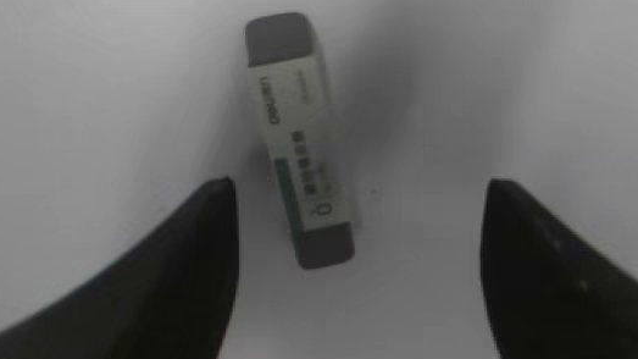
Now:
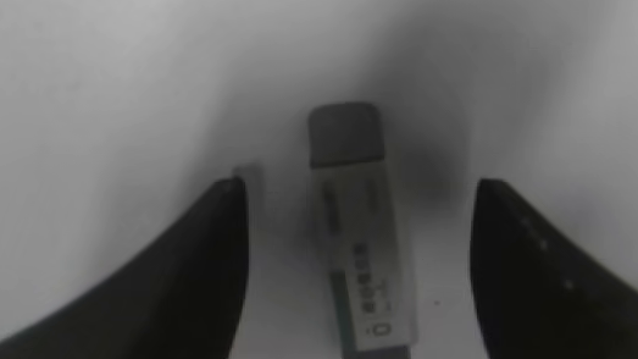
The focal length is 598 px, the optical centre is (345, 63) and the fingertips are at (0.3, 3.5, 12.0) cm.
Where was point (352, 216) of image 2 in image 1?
[288, 107]
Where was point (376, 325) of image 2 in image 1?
[318, 206]
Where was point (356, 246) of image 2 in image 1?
[294, 133]
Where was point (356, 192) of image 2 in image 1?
[290, 85]
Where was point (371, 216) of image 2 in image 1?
[305, 106]
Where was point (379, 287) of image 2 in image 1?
[318, 170]
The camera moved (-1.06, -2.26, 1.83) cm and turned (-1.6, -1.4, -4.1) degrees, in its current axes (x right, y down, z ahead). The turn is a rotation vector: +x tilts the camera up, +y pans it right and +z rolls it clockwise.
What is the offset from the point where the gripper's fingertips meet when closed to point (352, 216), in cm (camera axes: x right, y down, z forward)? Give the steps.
Same point in image 1: (288, 107)
Lens distortion: small
With the camera's turn undone = (288, 107) rotated by (1.6, 1.4, 4.1) degrees = (300, 87)
Parallax in y = 87 − 216 = -129 px
Pixels from centre = 87 − 63 = 24 px
Depth = (focal length × move down − pixels from centre × move ahead) ÷ parallax = (598 × (-2.26) − 24 × 1.83) ÷ (-129) = (-1351.48 − 43.92) ÷ (-129) = -1395.4 ÷ (-129) = 10.8 cm
Right of the camera = (x − centre x) × depth ÷ focal length = (352 − 345) × 10.8 ÷ 598 = 0.1 cm
Down from the camera = (y − centre y) × depth ÷ focal length = (216 − 63) × 10.8 ÷ 598 = 2.8 cm
From the fingertips = (right, down, depth) − fingertips = (0.1, 2.8, 10.8) − (0.3, 3.5, 12.0) = (-0.2, -0.7, -1.2) cm
Between the fingers? maybe
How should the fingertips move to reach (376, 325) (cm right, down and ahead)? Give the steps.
Same point in image 1: (318, 206)
Lens distortion: small
With the camera's turn undone = (318, 206) rotated by (1.6, 1.4, 4.1) degrees = (323, 187)
Parallax in y = 187 − 325 = -138 px
Pixels from centre = 187 − 63 = 124 px
Depth = (focal length × move down − pixels from centre × move ahead) ÷ parallax = (598 × (-2.26) − 124 × 1.83) ÷ (-138) = (-1351.48 − 226.92) ÷ (-138) = -1578.4 ÷ (-138) = 11.4 cm
Right of the camera = (x − centre x) × depth ÷ focal length = (376 − 345) × 11.4 ÷ 598 = 0.6 cm
Down from the camera = (y − centre y) × depth ÷ focal length = (325 − 63) × 11.4 ÷ 598 = 5.0 cm
From the fingertips = (right, down, depth) − fingertips = (0.6, 5.0, 11.4) − (0.3, 3.5, 12.0) = (0.3, 1.5, -0.6) cm
Between the fingers? maybe
